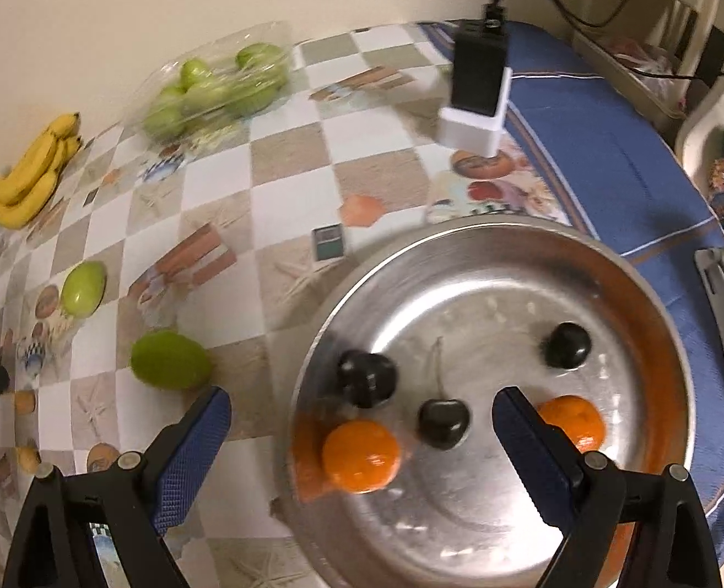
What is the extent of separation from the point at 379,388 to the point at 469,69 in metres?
0.210

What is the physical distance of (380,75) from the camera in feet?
0.969

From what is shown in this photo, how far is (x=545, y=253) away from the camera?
0.177m

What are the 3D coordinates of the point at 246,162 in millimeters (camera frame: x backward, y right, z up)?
(-264, -99, 114)

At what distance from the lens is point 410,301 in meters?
0.188

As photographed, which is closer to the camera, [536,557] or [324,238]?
[536,557]

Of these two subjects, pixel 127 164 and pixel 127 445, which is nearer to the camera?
pixel 127 445

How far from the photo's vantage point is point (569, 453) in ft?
0.221

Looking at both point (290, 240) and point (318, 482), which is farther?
point (290, 240)

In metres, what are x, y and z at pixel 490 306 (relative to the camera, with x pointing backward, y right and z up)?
(-0.188, 0.075, -0.007)

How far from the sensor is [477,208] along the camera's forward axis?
8.54 inches

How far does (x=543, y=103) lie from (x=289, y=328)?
0.311 m

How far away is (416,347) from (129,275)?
0.235 m

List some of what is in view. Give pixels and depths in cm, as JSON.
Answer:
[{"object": "table", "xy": [273, 161], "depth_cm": 25.9}, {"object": "metal bowl", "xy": [637, 276], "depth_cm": 15.1}]

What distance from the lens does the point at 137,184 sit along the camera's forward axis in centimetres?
27.8

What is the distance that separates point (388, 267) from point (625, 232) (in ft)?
0.627

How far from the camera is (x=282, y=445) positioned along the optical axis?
14.4 centimetres

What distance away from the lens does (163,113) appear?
0.253m
